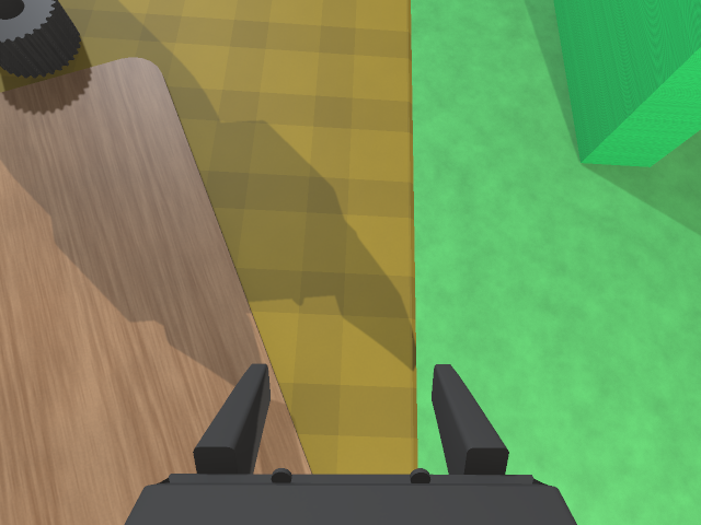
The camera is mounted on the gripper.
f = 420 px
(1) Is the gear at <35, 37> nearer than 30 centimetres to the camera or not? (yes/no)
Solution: Yes.
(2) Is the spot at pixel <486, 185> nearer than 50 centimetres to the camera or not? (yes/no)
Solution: No.
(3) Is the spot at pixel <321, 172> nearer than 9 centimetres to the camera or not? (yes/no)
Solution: No.
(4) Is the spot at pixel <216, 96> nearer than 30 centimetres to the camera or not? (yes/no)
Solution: Yes.
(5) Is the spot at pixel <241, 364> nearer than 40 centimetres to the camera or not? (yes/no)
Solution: Yes.
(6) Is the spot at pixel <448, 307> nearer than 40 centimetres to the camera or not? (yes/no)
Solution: No.
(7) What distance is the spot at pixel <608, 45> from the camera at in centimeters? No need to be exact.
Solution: Looks like 88 centimetres.
